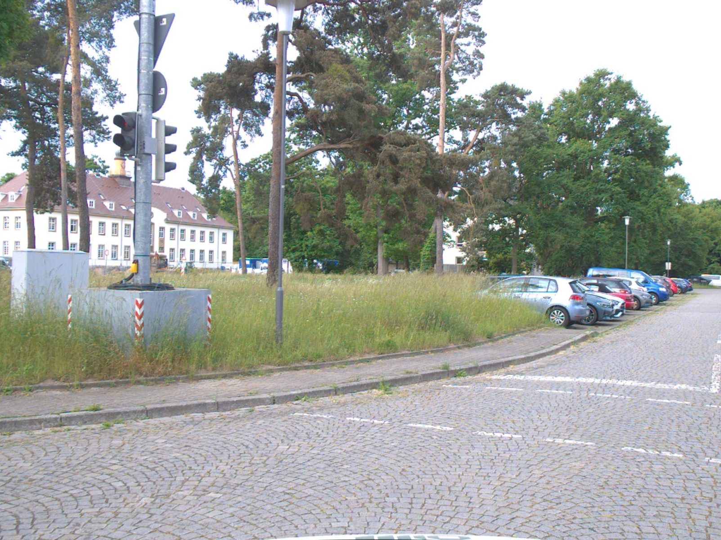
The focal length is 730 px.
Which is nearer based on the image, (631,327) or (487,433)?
(487,433)

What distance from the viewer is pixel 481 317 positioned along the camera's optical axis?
16725mm

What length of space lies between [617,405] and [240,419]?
438 cm

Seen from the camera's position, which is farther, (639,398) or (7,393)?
(639,398)

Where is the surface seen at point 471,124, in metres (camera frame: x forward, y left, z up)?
(69.41, -10.59, 13.32)

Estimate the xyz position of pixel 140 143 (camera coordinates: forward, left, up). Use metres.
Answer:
(10.49, 3.16, 1.74)

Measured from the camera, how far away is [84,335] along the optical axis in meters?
9.29

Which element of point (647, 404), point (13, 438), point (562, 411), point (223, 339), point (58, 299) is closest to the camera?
point (13, 438)

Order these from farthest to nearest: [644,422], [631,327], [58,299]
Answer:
[631,327], [58,299], [644,422]

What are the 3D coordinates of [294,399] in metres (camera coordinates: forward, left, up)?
(9.01, 0.82, -1.53)

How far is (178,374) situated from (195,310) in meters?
0.85

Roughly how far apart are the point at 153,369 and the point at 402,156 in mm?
14169

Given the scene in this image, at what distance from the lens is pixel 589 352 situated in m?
15.2

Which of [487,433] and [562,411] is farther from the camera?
[562,411]

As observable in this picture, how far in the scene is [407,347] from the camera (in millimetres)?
12979

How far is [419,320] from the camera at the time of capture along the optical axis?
14.0 metres

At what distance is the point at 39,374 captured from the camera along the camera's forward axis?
8865 millimetres

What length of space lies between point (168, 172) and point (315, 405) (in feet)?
13.5

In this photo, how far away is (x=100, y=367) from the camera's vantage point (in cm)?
920

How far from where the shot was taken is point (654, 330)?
68.3 feet

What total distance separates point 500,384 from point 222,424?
14.8 ft

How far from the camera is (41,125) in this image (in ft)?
190

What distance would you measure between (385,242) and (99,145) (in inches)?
1105
